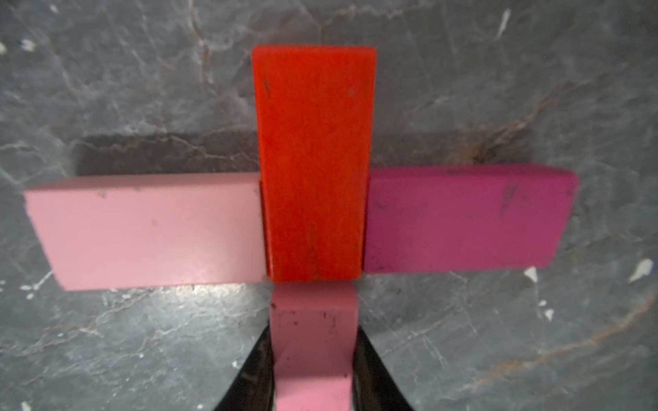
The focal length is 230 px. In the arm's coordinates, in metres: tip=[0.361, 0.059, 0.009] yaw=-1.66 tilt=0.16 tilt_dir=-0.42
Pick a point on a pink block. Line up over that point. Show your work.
Pink block: pixel (126, 232)
Spot straight below the gripper: (318, 337)
Error right in the picture ≈ -0.053 m
Error up in the picture ≈ 0.052 m
Picture right, in the arm's axes = (cos(yaw), sin(yaw)) = (cos(-1.66), sin(-1.66)) = (-0.089, -0.996)
Picture up, in the arm's axes = (-sin(yaw), cos(yaw)) = (0.996, -0.089)
Move = error right × picture right + error up × picture up = -0.053 × (-0.089, -0.996) + 0.052 × (0.996, -0.089) = (0.057, 0.048) m
Target = tip + move = (0.361, 0.059) + (0.057, 0.048) = (0.418, 0.107) m
Length of the move = √(0.057² + 0.048²) = 0.075 m
Already lined up (within 0.02 m)? 0.075 ≥ 0.02, so no
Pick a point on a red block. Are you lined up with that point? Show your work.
Red block: pixel (314, 84)
Spot straight below the gripper: (318, 337)
Error right in the picture ≈ -0.002 m
Error up in the picture ≈ 0.086 m
Picture right, in the arm's axes = (cos(yaw), sin(yaw)) = (cos(-1.66), sin(-1.66)) = (-0.089, -0.996)
Picture up, in the arm's axes = (-sin(yaw), cos(yaw)) = (0.996, -0.089)
Move = error right × picture right + error up × picture up = -0.002 × (-0.089, -0.996) + 0.086 × (0.996, -0.089) = (0.086, -0.006) m
Target = tip + move = (0.361, 0.059) + (0.086, -0.006) = (0.447, 0.053) m
Length of the move = √(0.086² + (-0.006)²) = 0.086 m
Lined up (within 0.02 m)? 0.086 ≥ 0.02, so no
